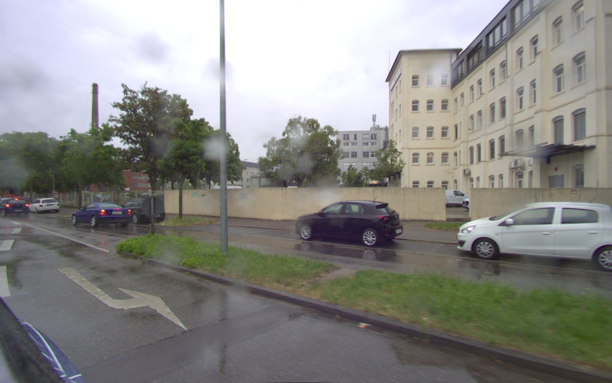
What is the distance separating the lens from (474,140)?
3804 cm

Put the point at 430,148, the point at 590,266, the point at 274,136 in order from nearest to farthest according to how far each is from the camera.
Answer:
the point at 590,266
the point at 274,136
the point at 430,148

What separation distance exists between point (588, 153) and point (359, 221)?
19.9m

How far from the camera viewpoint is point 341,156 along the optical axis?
22004mm

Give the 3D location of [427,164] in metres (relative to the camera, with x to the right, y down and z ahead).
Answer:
(17.97, -3.60, 45.07)

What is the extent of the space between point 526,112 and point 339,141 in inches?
761

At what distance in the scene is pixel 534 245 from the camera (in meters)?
7.70

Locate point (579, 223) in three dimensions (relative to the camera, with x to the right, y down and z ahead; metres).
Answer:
(6.36, 0.73, 7.27)

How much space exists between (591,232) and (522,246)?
1341 mm

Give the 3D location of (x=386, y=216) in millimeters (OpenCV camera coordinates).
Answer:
(2704, 803, 10129)

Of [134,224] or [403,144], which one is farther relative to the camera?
[403,144]

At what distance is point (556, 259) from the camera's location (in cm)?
794

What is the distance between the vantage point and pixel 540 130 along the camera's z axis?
25.1m

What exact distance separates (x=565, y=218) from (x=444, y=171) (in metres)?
40.0

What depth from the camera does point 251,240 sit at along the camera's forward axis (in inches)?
782

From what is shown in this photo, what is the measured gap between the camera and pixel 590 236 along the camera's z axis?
23.4 feet

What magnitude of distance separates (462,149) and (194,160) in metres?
34.7

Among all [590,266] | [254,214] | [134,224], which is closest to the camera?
[590,266]

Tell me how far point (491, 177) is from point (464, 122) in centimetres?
892

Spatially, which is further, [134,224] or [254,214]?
[254,214]

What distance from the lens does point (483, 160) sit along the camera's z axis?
35.2m

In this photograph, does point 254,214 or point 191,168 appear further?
point 254,214

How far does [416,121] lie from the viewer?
1786 inches
